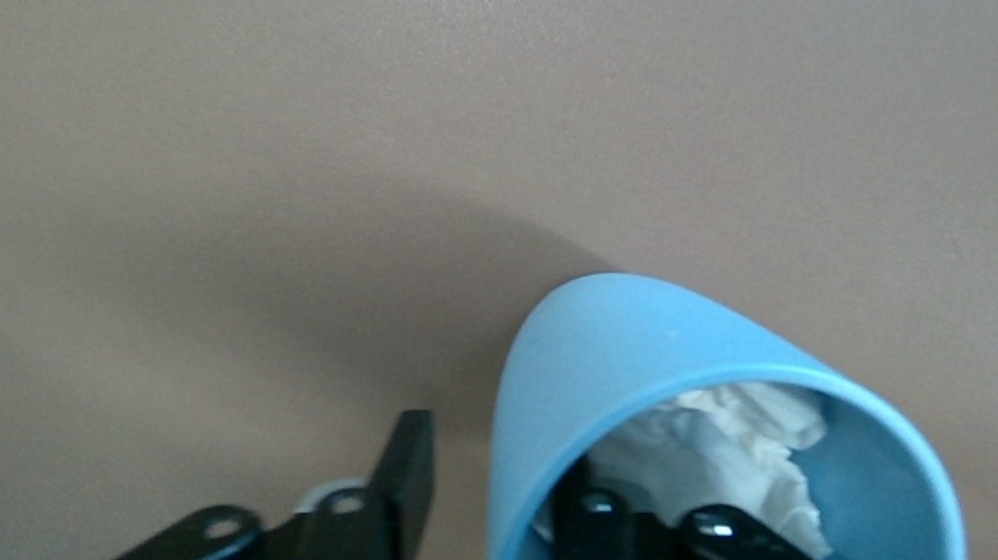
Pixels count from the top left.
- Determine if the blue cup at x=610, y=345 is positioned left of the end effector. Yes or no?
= no
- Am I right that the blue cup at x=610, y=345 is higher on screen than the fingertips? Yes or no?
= yes
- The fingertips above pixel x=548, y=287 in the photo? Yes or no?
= no
